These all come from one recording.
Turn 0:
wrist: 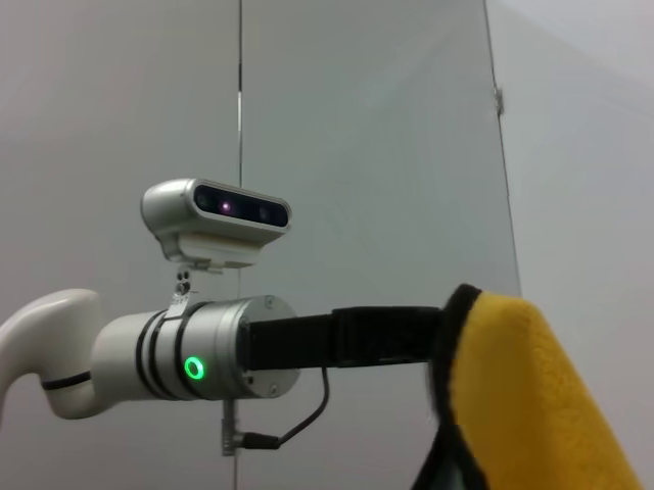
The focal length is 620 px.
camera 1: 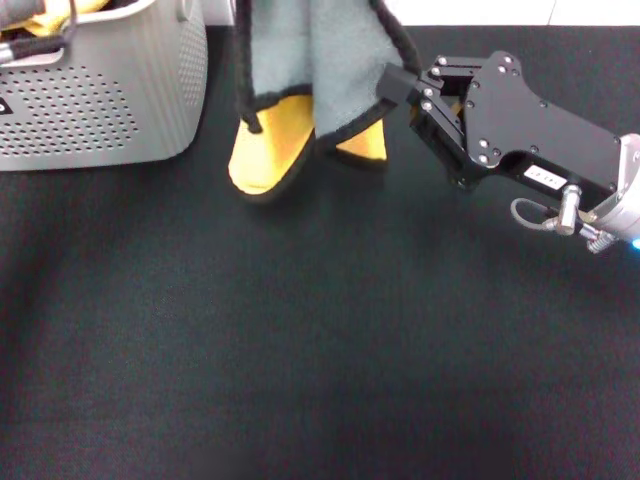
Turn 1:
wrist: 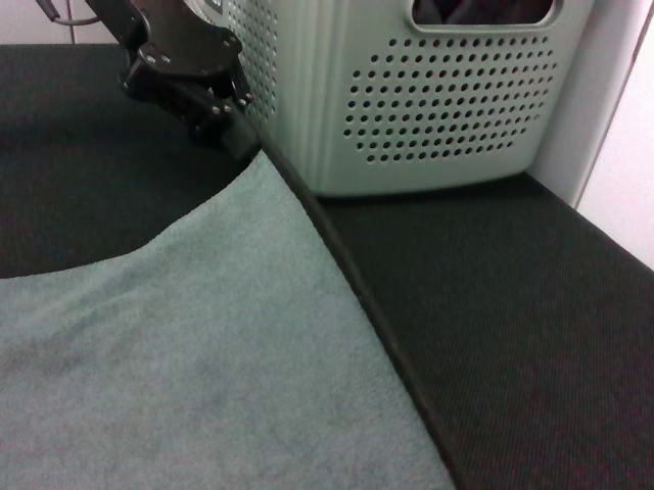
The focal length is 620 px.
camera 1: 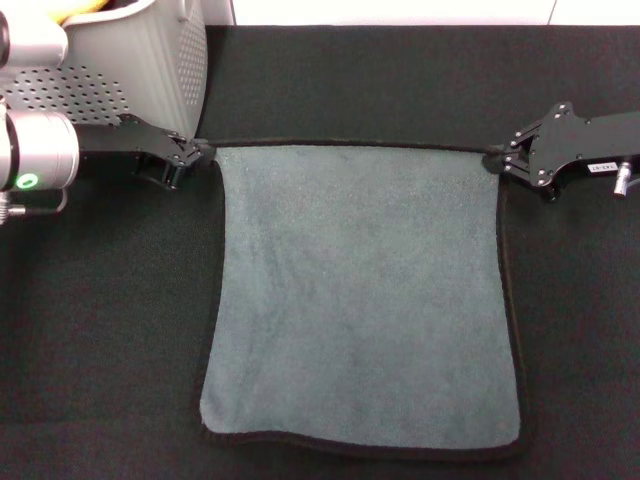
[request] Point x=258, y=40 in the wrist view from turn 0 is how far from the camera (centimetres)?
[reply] about 83.5 centimeters
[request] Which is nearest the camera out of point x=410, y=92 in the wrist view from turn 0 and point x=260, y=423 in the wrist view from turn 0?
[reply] point x=260, y=423 in the wrist view from turn 0
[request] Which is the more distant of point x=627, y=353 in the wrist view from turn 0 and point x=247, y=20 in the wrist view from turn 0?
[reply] point x=247, y=20 in the wrist view from turn 0
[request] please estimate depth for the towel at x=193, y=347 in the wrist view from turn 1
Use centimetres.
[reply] about 31.5 centimeters
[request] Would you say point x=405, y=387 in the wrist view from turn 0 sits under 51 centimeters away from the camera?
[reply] no
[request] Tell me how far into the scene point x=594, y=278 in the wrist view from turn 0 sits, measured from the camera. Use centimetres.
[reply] about 73.7 centimeters
